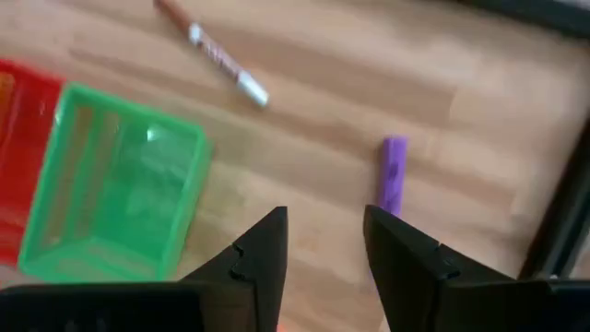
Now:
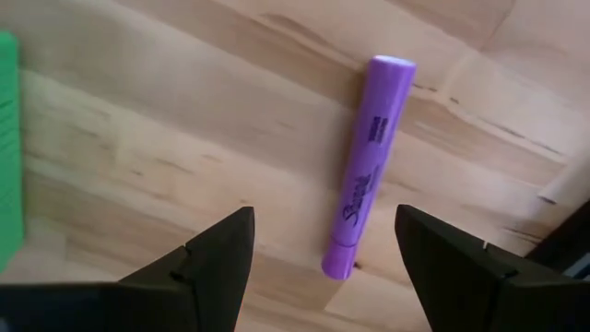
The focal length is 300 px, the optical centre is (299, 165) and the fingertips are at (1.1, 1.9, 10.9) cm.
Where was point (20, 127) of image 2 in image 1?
[200, 191]
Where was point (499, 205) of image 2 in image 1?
[487, 223]
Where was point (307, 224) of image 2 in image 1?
[360, 247]
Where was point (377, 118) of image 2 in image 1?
[391, 167]
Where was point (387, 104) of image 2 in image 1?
[396, 158]
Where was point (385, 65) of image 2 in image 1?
[391, 138]
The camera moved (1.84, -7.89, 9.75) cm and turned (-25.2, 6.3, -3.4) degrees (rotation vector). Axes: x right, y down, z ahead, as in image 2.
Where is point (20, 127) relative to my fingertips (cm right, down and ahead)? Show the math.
Same point in image 1: (200, 191)
Lens distortion: small
Without the rotation = (200, 191) rotated by (25.2, -6.3, 3.4) degrees = (156, 44)
Disparity in x = 156 - 20 = 136 px
Pixels from centre = 156 - 299 = -143 px
Depth = (focal length · move right - pixels from centre · move ahead) / disparity = (300 · 1.84 - (-143) · 9.75) / 136 = (552 - (-1394.25)) / 136 = 1946.25 / 136 = 14.3 cm
Right of the camera ≈ -13.5 cm
Down from the camera ≈ -1.8 cm
From the fingertips = (right, down, depth) - fingertips = (-13.5, -1.8, 14.3) - (1.1, 1.9, 10.9) = (-14.6, -3.7, 3.4) cm
Between the fingers? no
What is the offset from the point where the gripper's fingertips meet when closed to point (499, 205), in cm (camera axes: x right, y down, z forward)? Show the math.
Same point in image 1: (487, 223)
Lens distortion: small
Without the rotation = (487, 223) rotated by (25.2, -6.3, 3.4) degrees = (445, 99)
Disparity in y = 99 - 205 = -106 px
Pixels from centre = 99 - 165 = -66 px
Depth = (focal length · move down - pixels from centre · move ahead) / disparity = (300 · (-7.89) - (-66) · 9.75) / (-106) = (-2367 - (-643.5)) / (-106) = -1723.5 / (-106) = 16.3 cm
Right of the camera = (x - centre x) · depth / focal length = (499 - 299) · 16.3 / 300 = 10.9 cm
Down from the camera = (y - centre y) · depth / focal length = (205 - 165) · 16.3 / 300 = 2.2 cm
From the fingertips = (right, down, depth) - fingertips = (10.9, 2.2, 16.3) - (1.1, 1.9, 10.9) = (9.8, 0.3, 5.4) cm
Between the fingers? no
